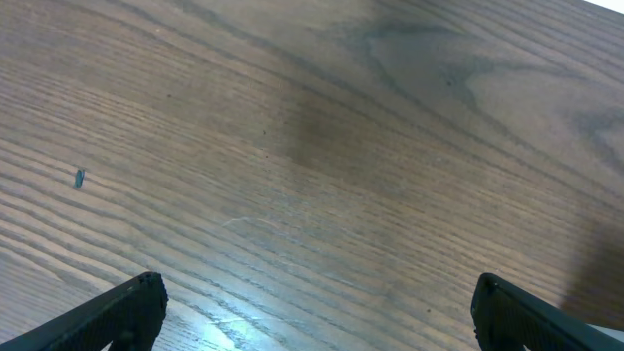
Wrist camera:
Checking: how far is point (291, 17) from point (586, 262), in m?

About 0.30 m.

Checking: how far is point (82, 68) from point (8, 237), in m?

About 0.14 m.

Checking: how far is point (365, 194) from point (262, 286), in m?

About 0.10 m.

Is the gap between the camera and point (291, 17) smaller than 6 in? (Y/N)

N.

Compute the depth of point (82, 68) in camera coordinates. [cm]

About 25 cm.

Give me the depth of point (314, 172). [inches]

About 10 in.

